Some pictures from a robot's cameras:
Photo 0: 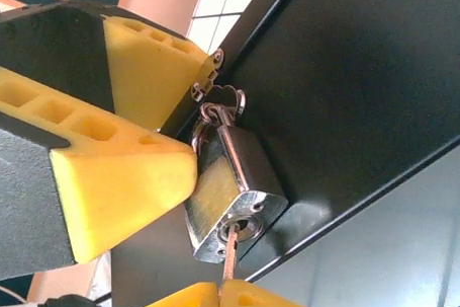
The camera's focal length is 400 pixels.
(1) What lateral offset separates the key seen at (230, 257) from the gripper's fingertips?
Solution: 0.3 cm to the right.
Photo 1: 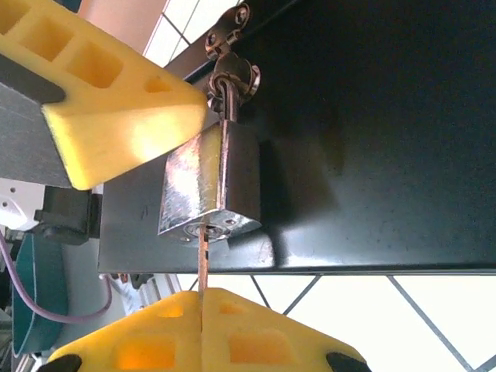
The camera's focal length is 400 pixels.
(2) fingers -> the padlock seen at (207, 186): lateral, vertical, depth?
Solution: 0.2 cm to the right, 2.3 cm up, 2.0 cm forward.
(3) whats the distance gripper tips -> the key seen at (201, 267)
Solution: About 1.2 cm.
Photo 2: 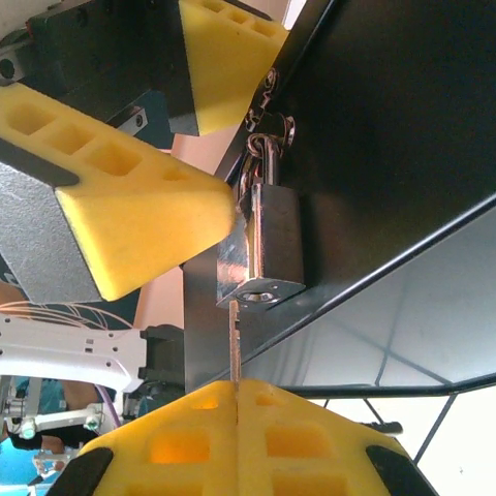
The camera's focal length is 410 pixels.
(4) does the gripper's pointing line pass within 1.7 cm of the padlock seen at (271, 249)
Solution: No.
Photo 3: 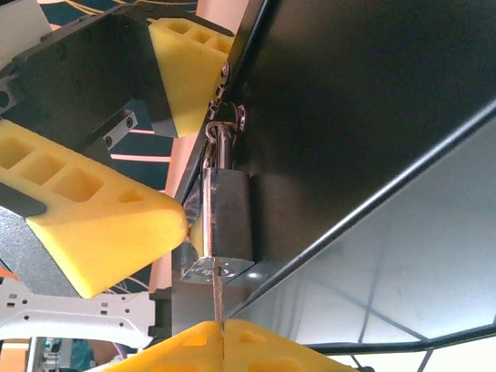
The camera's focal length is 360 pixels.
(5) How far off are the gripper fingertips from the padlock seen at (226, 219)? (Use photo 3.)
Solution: About 3.4 cm.
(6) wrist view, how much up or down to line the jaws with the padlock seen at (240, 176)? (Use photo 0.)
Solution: 2.1 cm up.
